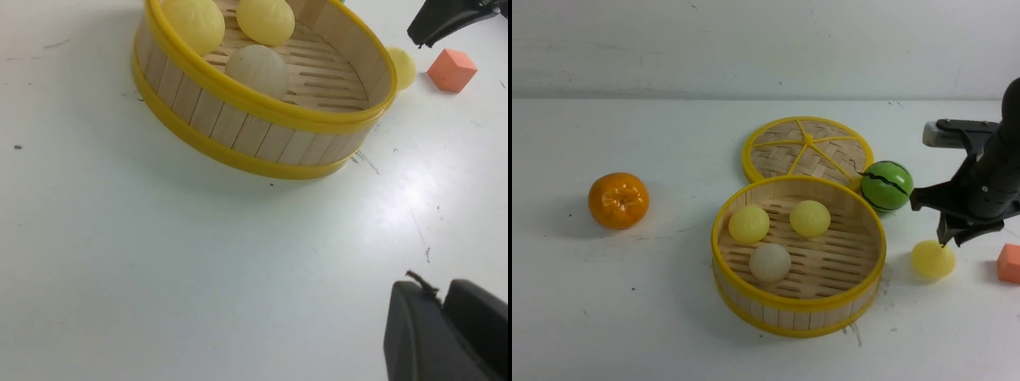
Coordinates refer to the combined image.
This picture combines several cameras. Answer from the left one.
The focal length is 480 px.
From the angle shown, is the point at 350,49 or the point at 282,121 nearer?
the point at 282,121

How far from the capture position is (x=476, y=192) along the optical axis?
477 mm

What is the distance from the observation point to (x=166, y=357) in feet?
0.839

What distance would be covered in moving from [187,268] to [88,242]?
6.1 cm

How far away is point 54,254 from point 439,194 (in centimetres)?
34.2

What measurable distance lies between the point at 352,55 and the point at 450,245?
0.207 m

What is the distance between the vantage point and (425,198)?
17.34 inches

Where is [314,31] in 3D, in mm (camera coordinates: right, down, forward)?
(63, -166, 503)

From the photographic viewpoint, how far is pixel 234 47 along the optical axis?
44.7 centimetres

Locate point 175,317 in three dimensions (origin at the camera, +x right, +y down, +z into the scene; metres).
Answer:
(-0.045, 0.073, 0.273)

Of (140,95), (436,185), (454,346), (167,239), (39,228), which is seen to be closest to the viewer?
(454,346)

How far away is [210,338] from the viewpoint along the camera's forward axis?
27.2 centimetres

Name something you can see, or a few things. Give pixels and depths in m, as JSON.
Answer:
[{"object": "basket", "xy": [235, 127], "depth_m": 0.347}]

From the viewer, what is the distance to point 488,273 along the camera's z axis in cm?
40.3

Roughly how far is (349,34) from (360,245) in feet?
0.741

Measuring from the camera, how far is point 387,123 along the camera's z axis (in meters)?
0.501

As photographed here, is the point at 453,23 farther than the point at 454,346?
Yes

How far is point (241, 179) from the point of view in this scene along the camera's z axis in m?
0.365
